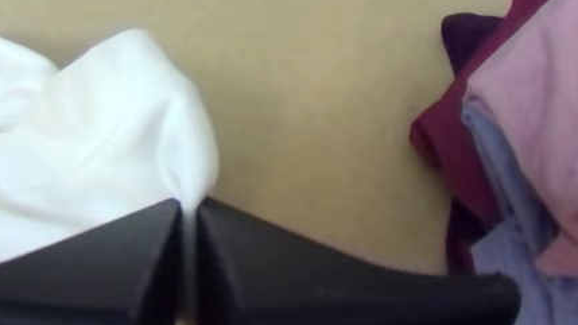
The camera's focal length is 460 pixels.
1. Which sits in front relative to the camera, pixel (399, 130) or pixel (491, 182)?
Pixel (491, 182) is the nearer one.
2. please estimate depth for pixel (538, 293)
Report lengths in inches.
The depth is 8.1 inches.
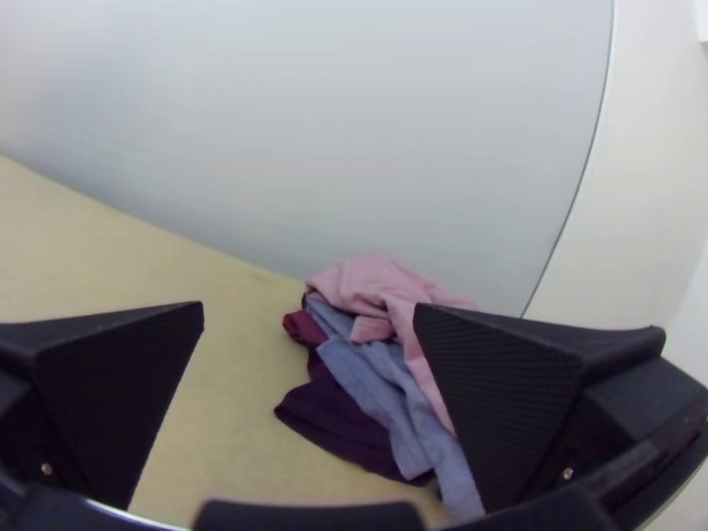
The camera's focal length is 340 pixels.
3. Which sits in front relative to the camera, pixel (191, 406) or pixel (401, 274)?
Pixel (191, 406) is the nearer one.
4. please estimate depth for pixel (274, 335)
Report lengths in inches.
The depth is 15.7 inches.
